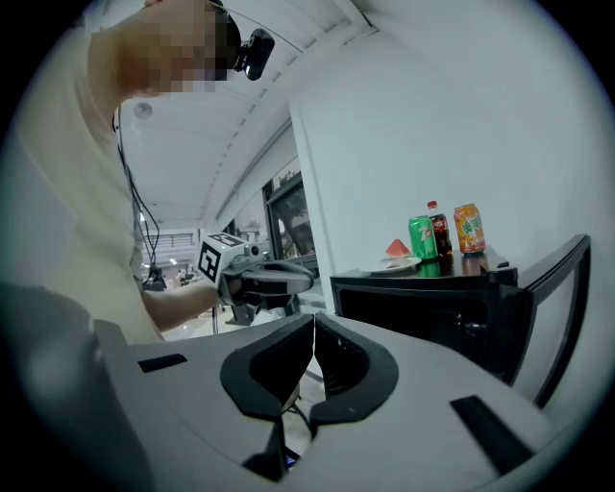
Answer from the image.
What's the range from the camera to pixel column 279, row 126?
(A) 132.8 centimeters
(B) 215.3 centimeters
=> A
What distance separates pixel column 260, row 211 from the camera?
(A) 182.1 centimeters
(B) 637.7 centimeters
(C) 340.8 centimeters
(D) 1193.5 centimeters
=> A
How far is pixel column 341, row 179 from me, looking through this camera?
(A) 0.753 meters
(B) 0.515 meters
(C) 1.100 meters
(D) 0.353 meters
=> A
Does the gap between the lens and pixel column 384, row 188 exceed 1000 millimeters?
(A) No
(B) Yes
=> A
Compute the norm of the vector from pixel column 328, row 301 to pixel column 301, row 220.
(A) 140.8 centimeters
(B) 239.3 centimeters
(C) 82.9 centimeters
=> C
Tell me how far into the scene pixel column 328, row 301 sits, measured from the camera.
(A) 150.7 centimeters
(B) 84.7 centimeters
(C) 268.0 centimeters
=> B
